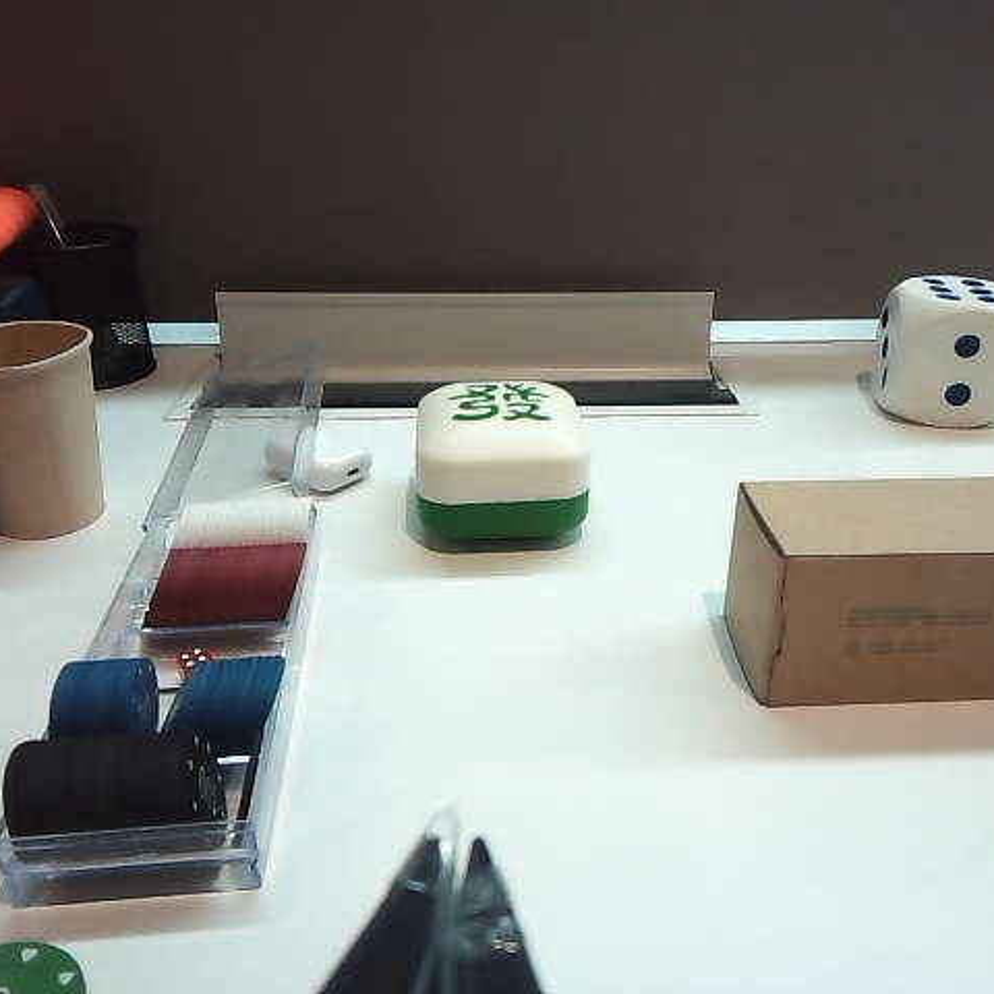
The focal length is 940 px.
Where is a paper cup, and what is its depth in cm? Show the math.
Pixel: (17, 425)
Opposite edges: (5, 324), (21, 539)
Span in pixels = sqrt((21 - 5)**2 + (539 - 324)**2) = 216 px
True span ~ 10.9 cm
Distance from the camera = focal length * true span / span in pixels = 940 * 10.9 / 216 = 47.4 cm
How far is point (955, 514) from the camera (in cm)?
36.7
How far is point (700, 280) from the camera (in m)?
0.73
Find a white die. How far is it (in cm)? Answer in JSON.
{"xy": [953, 348], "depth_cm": 59.4}
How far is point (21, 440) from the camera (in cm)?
45.3
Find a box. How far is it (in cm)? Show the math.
Pixel: (980, 591)
Opposite edges: (954, 479), (958, 700)
Span in pixels = sqrt((958 - 954)**2 + (700 - 479)**2) = 221 px
True span ~ 9.0 cm
Distance from the camera = focal length * true span / span in pixels = 940 * 9.0 / 221 = 38.3 cm
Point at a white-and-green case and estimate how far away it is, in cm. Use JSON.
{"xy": [506, 462], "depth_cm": 44.5}
